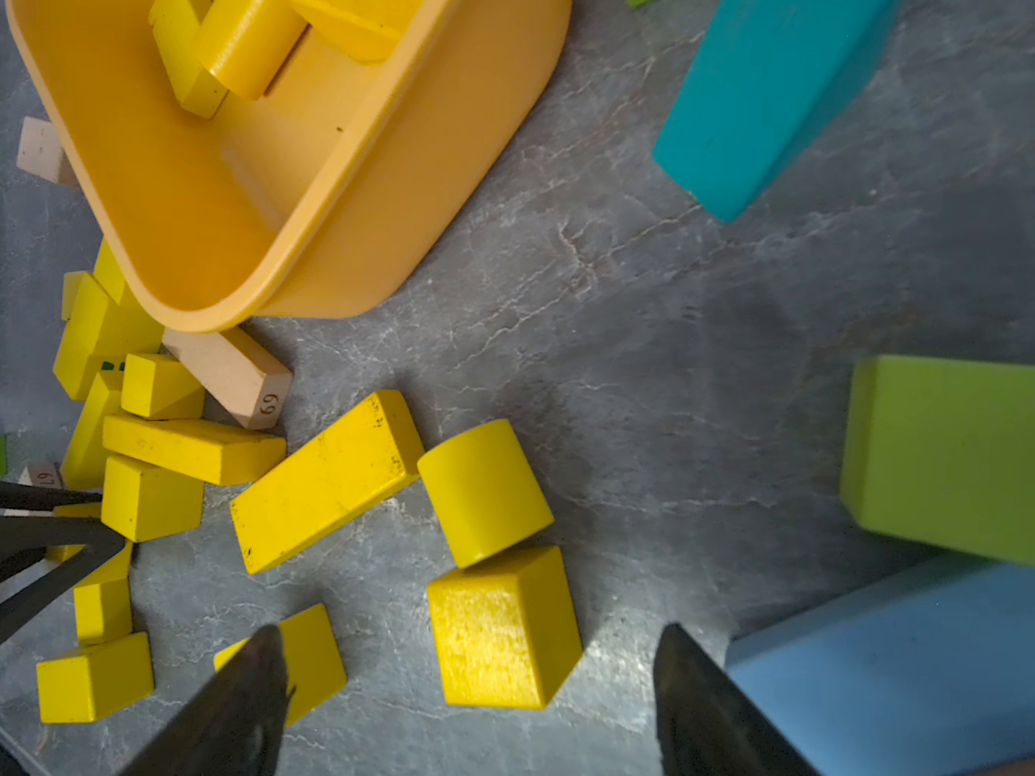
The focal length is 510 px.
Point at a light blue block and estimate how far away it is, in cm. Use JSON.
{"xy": [935, 680], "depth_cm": 9.7}
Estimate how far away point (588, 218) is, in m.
0.150
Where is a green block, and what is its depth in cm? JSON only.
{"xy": [981, 463], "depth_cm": 8.5}
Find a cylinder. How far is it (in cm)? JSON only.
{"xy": [485, 489], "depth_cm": 13.6}
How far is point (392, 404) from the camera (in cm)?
17.4
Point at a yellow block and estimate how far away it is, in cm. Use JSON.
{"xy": [503, 625], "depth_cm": 12.7}
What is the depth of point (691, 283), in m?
0.136
